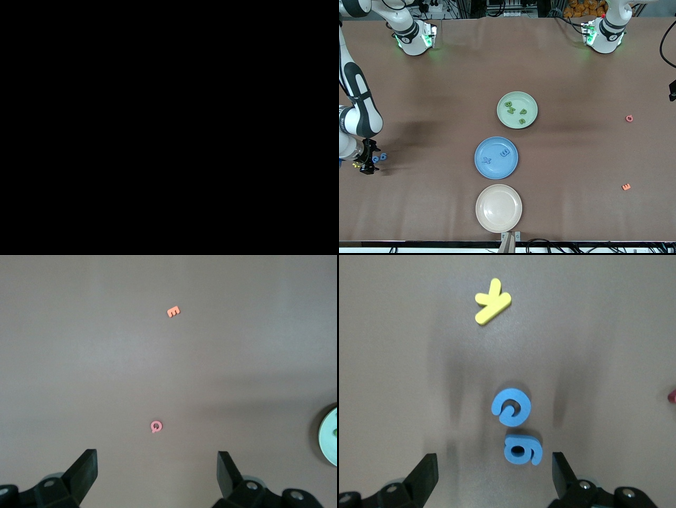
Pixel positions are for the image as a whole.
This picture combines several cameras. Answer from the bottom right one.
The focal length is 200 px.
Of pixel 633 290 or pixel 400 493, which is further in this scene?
pixel 633 290

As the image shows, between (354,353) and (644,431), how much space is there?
0.258 metres

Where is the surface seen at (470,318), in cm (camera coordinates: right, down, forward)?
(-3.1, -5.2, 16.7)

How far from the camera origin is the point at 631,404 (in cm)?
17.3

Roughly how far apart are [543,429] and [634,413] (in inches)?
3.13

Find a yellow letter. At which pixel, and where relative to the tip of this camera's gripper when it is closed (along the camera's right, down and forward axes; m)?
[492,300], offset (-0.002, -0.123, -0.004)

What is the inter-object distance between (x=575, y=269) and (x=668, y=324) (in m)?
0.089

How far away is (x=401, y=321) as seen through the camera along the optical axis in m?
0.168

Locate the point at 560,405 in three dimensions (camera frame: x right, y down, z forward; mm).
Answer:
(45, 20, 174)

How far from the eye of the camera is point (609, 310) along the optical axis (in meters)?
0.165

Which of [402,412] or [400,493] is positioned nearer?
[400,493]

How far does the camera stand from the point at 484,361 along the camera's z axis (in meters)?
0.171

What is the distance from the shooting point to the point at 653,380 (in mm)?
171

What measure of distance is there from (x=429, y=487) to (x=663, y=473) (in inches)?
7.69

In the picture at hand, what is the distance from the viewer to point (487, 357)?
0.171 m

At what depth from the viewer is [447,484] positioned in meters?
0.183

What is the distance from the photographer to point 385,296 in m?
0.166
